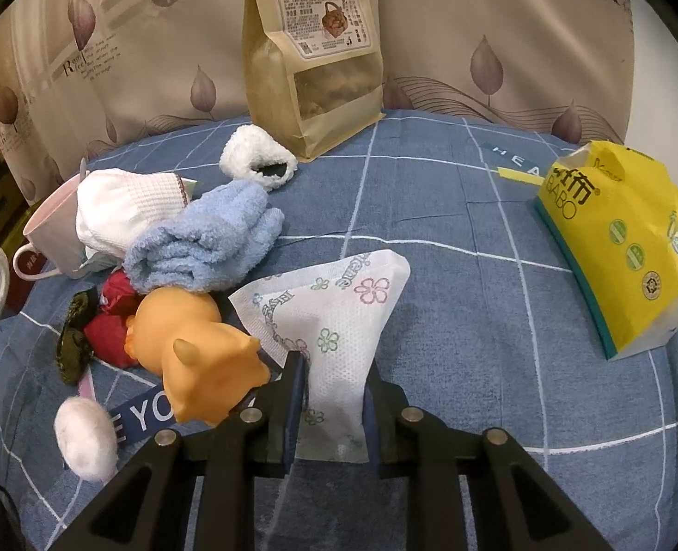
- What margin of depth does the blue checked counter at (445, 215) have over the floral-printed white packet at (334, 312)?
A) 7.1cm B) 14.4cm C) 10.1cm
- C)
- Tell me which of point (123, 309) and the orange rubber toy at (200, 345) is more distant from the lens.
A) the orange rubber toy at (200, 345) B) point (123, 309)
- B)
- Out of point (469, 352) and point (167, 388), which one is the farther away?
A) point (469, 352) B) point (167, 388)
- A)
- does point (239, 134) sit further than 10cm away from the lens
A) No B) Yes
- B)
